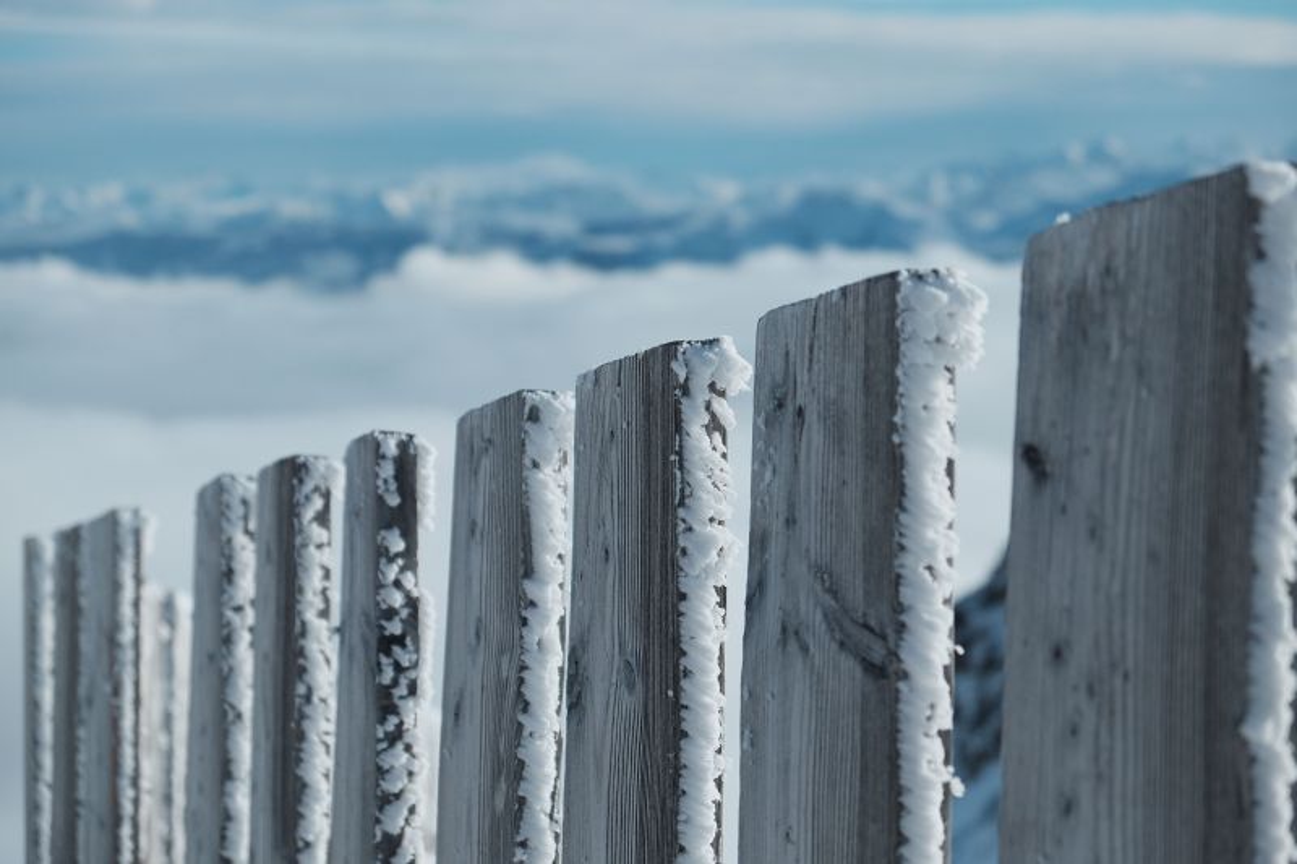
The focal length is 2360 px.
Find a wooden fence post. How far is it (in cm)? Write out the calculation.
Position in the image: (851, 573)
Edge pixels: (837, 859), (871, 281)
Apparent size = sqrt((871 - 837)^2 + (859 - 281)^2) = 579 px
Physical size: about 34.7 cm
Distance = focal length * physical size / apparent size = 2360 * 34.7 / 579 = 141.4 cm
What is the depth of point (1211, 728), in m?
1.22
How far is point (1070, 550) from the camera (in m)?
1.28
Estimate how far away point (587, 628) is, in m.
1.72
